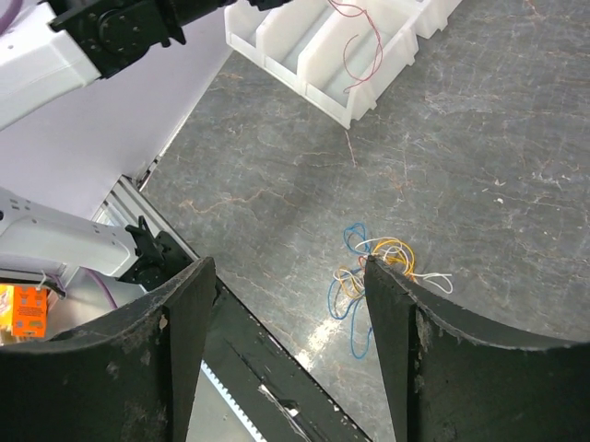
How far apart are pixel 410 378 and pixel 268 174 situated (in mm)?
569

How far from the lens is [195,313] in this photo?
4.70 inches

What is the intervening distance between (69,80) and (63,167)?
0.500m

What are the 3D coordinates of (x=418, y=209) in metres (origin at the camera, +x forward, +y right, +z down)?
(0.511, 0.178, -0.017)

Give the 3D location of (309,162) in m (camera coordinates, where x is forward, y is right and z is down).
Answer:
(0.612, 0.027, -0.100)

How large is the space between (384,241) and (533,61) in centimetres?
32.0

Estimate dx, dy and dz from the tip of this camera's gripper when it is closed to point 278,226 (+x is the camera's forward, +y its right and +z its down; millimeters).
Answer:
(458, -22, -9)

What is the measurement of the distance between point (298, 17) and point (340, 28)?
12.4 centimetres

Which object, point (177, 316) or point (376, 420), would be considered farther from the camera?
point (376, 420)

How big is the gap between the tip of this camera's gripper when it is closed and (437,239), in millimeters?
394

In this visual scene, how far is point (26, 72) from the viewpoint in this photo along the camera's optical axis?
0.977ft

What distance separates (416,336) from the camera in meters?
0.088

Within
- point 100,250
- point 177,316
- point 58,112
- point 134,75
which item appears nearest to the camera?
point 177,316

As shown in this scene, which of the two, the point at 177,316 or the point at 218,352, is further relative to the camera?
the point at 218,352

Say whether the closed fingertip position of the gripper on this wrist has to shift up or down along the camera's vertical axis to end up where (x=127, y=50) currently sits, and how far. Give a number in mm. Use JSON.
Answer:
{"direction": "up", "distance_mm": 172}

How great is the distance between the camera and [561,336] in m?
0.404

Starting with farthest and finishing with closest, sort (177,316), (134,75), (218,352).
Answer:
(134,75)
(218,352)
(177,316)

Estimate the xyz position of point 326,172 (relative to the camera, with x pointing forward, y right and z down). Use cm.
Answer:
(59.2, 5.5, -8.0)

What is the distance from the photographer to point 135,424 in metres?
0.075

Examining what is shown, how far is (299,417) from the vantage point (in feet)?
1.680

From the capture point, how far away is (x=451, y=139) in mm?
514

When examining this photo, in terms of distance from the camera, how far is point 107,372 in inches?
2.47

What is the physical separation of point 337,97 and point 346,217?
0.706ft

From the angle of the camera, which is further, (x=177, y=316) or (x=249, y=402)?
(x=249, y=402)

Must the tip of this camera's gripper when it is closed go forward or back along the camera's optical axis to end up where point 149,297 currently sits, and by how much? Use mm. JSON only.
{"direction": "back", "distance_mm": 48}

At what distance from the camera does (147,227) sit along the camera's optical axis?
2.300ft

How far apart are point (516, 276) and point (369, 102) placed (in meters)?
0.323
